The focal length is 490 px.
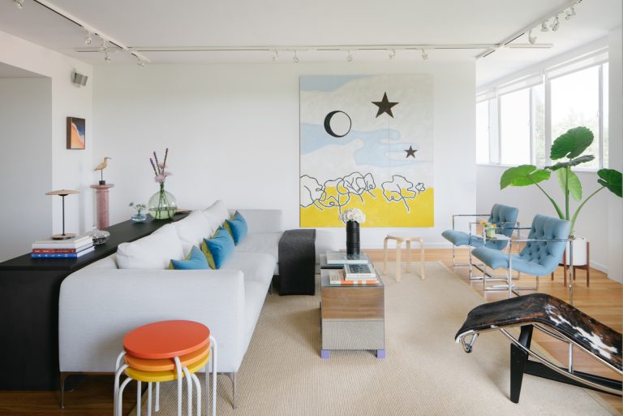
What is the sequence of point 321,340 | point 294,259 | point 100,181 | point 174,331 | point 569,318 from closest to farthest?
point 174,331 < point 569,318 < point 321,340 < point 294,259 < point 100,181

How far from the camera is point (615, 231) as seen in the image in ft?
18.0

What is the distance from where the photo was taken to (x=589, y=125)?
6.35m

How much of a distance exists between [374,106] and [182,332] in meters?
5.57

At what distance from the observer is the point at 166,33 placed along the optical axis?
221 inches

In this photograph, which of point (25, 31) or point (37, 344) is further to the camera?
point (25, 31)

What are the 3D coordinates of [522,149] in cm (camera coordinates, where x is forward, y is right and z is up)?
(837, 359, 100)

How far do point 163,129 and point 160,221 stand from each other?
270 centimetres

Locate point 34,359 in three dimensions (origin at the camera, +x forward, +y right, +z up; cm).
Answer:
(289, -163, -89)

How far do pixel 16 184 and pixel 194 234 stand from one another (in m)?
3.50

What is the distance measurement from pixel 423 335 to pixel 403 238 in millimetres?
1876

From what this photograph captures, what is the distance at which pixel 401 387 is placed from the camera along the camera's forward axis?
3.02m

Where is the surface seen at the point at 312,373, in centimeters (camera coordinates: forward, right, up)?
(324, 1, -109)

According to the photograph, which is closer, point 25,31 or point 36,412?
point 36,412

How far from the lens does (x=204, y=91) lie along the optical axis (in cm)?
733

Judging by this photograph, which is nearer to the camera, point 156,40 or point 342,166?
point 156,40

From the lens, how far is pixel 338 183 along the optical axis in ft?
24.2

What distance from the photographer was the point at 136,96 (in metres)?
7.35

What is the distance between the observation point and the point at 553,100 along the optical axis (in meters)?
7.15

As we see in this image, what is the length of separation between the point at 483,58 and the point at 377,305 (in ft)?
16.6

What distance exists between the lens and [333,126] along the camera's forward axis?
7.34 m

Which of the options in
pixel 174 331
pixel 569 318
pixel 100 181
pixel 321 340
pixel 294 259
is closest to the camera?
pixel 174 331

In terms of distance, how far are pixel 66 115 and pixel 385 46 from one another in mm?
4356
